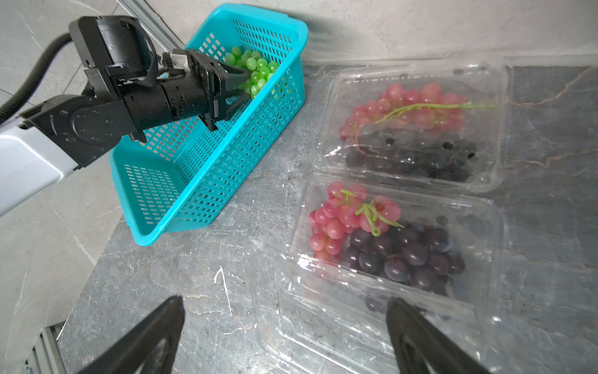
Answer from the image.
- the spot at pixel (327, 320) depth from viewpoint: 24.8 cm
- est. distance the spot at pixel (161, 21) to the spot at pixel (303, 248): 60.0 cm
- the spot at pixel (428, 352)-to-spot at pixel (205, 65) depth gap: 21.6 cm
- the spot at pixel (303, 248) vs the spot at pixel (55, 332) nearer: The spot at pixel (303, 248)
